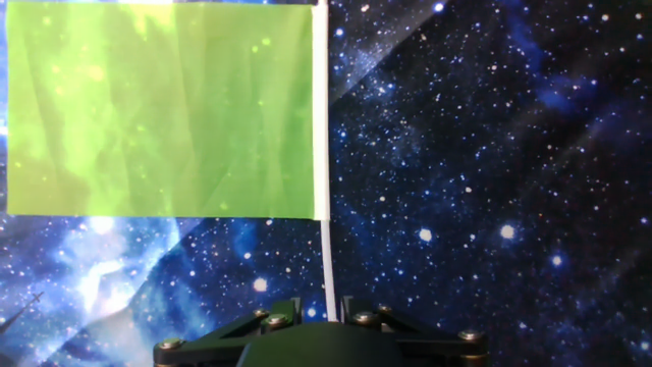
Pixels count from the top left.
Query: Estimate the camera's range to point (164,141).
Result: 29.9 cm.
Query: Depth reading at the flag seen at (163,107)?
Result: 29.9 cm.
Query: Give me the depth of point (221,162).
Result: 30.0 cm.
Query: Determine the distance from point (171,298) to the flag seen at (163,107).
Result: 12.4 cm.
